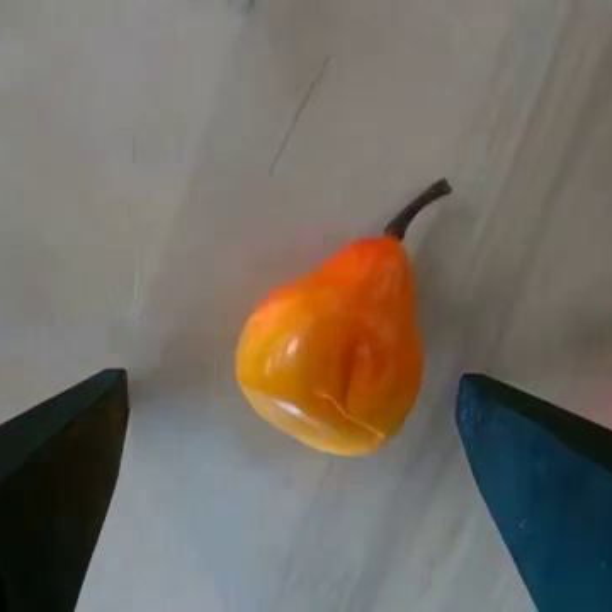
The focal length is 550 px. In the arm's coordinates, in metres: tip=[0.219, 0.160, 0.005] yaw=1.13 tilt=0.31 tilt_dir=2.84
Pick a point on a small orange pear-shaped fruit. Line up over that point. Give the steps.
Small orange pear-shaped fruit: pixel (330, 345)
Going straight down, the gripper lands at: (295, 406)
Error right in the image ≈ 0.004 m
Error up in the image ≈ 0.014 m
Image right, in the arm's axes = (cos(yaw), sin(yaw)) = (cos(1.13), sin(1.13)) = (0.427, 0.904)
Image up, in the arm's axes = (-sin(yaw), cos(yaw)) = (-0.904, 0.427)
Move = error right * image right + error up * image up = 0.004 * (0.427, 0.904) + 0.014 * (-0.904, 0.427) = (-0.011, 0.010) m
Target = tip + move = (0.219, 0.160) + (-0.011, 0.010) = (0.208, 0.170) m
Length of the move = sqrt((-0.011)^2 + 0.010^2) = 0.015 m
Lined up already (within 0.02 m)? 0.015 < 0.02, so yes
